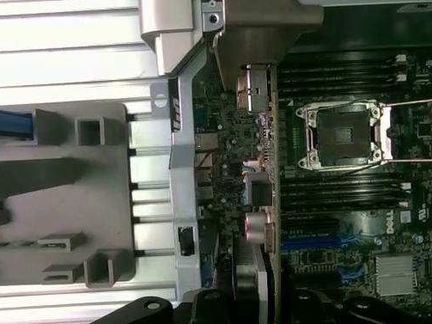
1. I need the depth offset of the surface at (378, 292) relative to the gpu seen at (259, 216), please. Use centimeters.
22.8
2. How much is the distance from the open cpu socket seen at (341, 134) to the gpu seen at (259, 216)? Use centimeters.
26.1
3. how far the surface at (241, 259) from the surface at (319, 128)
Use centimeters.
26.6
4. Judging from the image, how far is the surface at (361, 249) from the surface at (311, 239)? Use centimeters.
5.8
5. What is the depth value of the open cpu socket seen at (341, 134)? Use centimeters.
36.2
